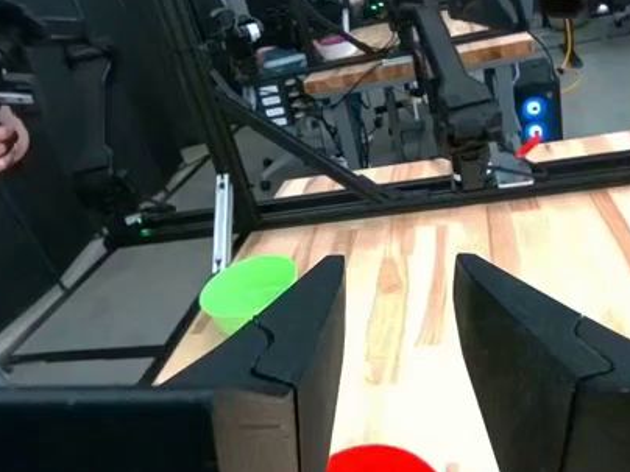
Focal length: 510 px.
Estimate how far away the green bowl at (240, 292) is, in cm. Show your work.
True span ≈ 11.2 cm
Edges: (210, 315), (284, 257)
Apparent span = sqrt((284 - 210)^2 + (315 - 257)^2) = 94 px
Distance from the camera = focal length * true span / apparent span = 510 * 11.2 / 94 = 60.8 cm
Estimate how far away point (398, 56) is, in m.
1.873
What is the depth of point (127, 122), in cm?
350.6
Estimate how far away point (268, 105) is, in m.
2.054
